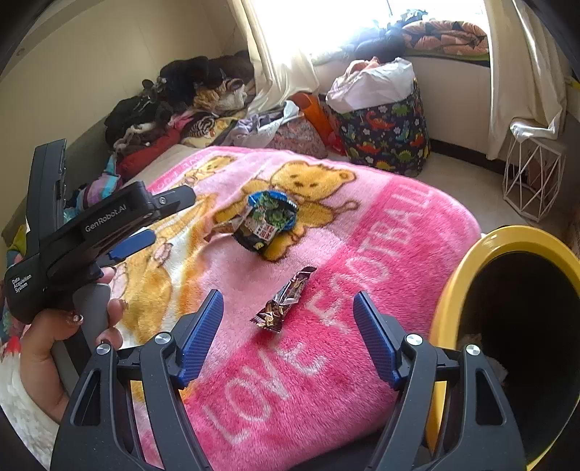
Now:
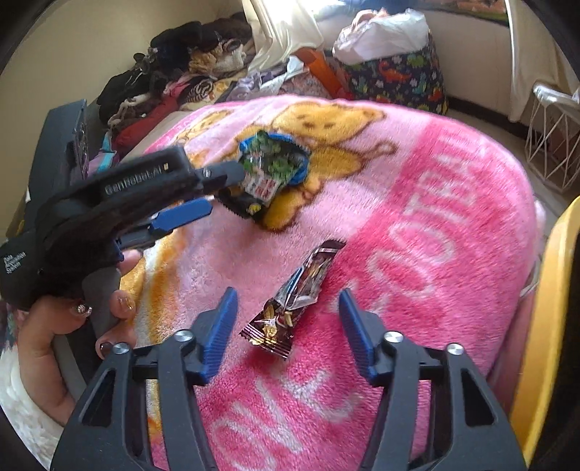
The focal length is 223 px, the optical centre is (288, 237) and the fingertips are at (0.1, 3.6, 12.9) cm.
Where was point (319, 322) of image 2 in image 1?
[299, 315]
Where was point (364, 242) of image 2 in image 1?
[329, 269]
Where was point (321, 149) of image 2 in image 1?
[306, 204]
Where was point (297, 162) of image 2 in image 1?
[289, 216]
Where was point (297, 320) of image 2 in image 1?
[286, 312]
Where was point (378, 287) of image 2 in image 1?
[336, 294]
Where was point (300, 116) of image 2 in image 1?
[293, 175]
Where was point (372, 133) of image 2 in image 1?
[343, 192]
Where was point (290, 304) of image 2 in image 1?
[282, 302]
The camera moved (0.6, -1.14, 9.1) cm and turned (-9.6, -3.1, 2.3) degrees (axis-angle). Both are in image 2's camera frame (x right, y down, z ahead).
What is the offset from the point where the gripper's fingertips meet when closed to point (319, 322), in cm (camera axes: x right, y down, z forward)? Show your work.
Match in image 1: (299, 315)
Lens distortion: small
Corrected for the turn = (299, 315) rotated by (9.6, 3.1, -2.3) degrees = (313, 275)
Parallax in y = 275 - 322 = -47 px
Pixels from centre = 275 - 237 = 38 px
Depth = (focal length * move down - pixels from centre * move ahead) / parallax = (223 * (-1.14) - 38 * 9.1) / (-47) = (-254.22 - 345.8) / (-47) = -600.02 / (-47) = 12.8 cm
Right of the camera ~ 1.8 cm
Down from the camera ~ 5.2 cm
Offset = (right, down, depth) - fingertips = (1.8, 5.2, 12.8) - (0.1, 3.6, 12.9) = (1.7, 1.6, -0.1) cm
Between the fingers? maybe
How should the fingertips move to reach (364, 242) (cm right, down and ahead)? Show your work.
Match in image 1: (329, 269)
Lens distortion: too large to triangulate
Depth by eye ~ 14.4 cm
Right of the camera ~ 5.1 cm
Down from the camera ~ 0.3 cm
Offset = (right, down, depth) - fingertips = (5.1, 0.3, 14.4) - (0.1, 3.6, 12.9) = (5.0, -3.3, 1.5) cm
Between the fingers? no
